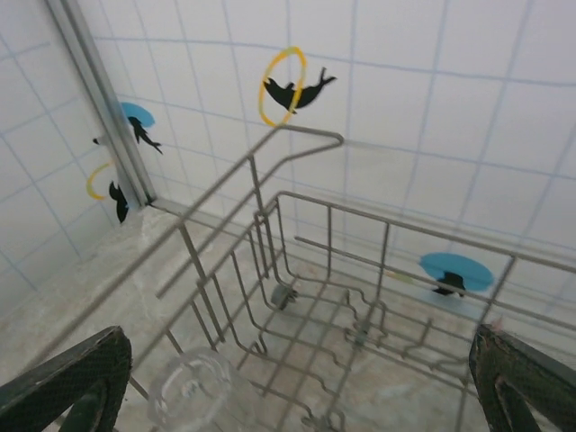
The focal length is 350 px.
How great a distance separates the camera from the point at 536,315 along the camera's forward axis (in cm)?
41.9

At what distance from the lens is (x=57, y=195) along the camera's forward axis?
561 mm

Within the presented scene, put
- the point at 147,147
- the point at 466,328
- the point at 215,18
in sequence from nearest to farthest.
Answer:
the point at 215,18, the point at 466,328, the point at 147,147

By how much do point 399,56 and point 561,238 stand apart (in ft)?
0.817

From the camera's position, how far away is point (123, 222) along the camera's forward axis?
626 mm

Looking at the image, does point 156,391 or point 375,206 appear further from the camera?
point 375,206

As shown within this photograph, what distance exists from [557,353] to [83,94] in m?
0.739

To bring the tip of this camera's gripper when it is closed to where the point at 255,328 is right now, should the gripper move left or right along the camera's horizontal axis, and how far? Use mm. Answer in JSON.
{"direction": "left", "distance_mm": 48}

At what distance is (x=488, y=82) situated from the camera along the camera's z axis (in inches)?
12.06

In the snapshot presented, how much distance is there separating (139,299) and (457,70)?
0.475 metres

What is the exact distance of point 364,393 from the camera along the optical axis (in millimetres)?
376

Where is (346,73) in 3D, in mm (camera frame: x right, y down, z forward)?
(57, -148, 364)

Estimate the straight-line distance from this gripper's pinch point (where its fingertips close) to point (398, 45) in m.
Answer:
0.315

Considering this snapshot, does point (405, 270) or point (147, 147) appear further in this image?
point (147, 147)

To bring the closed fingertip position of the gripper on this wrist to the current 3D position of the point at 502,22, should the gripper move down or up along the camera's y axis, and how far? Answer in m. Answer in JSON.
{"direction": "up", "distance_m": 0.188}

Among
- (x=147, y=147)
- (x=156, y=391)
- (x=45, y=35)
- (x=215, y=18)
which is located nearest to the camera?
(x=156, y=391)

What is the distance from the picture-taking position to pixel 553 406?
0.212ft

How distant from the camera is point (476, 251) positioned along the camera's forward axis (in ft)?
1.378

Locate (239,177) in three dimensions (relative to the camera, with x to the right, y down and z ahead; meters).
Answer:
(-0.080, -0.060, 0.545)

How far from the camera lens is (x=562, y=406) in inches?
2.47

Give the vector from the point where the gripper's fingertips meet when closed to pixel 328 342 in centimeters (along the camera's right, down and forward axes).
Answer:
(4.3, 11.5, 32.4)

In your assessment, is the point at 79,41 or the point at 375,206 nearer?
the point at 375,206

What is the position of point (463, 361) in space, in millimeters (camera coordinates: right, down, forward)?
(193, 162, 391)

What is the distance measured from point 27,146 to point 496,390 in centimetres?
61.8

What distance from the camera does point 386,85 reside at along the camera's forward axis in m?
0.352

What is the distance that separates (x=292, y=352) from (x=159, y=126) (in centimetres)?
40.0

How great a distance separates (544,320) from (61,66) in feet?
2.412
